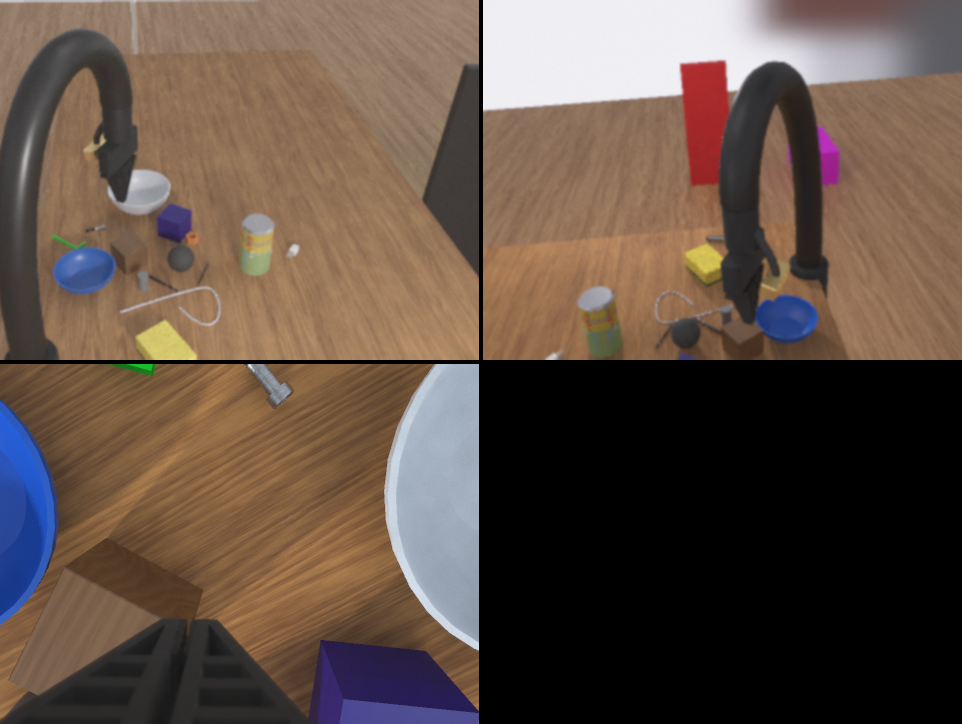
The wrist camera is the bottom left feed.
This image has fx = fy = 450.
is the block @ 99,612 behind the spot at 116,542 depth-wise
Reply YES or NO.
NO
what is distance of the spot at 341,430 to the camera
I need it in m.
From the viewpoint of this photo, the spot at 341,430 is 0.213 m away.
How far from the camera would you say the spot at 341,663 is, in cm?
The spot at 341,663 is at a depth of 21.2 cm.
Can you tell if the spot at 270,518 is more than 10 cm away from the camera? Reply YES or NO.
YES
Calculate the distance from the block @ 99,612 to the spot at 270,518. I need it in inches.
A string stretched from the block @ 99,612 to the spot at 270,518 would measure 3.7 in.
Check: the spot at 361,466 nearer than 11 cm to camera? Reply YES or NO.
NO
